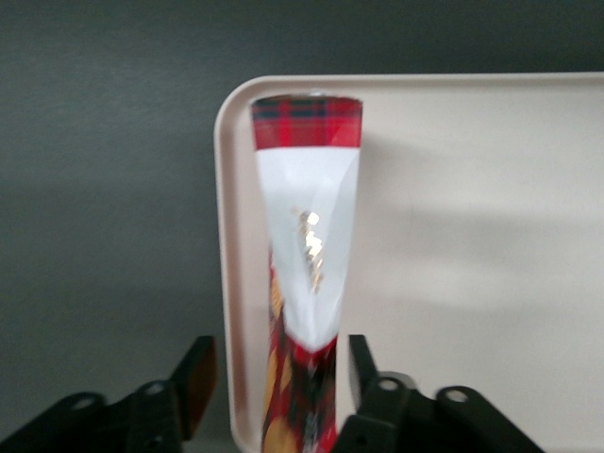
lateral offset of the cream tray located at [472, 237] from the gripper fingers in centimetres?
right by 12.2

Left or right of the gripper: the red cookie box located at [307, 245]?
right

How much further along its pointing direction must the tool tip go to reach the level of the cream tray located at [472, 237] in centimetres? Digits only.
8.2

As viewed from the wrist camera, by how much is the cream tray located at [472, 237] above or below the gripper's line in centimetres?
up by 3.5

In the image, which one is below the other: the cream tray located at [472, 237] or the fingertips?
the fingertips

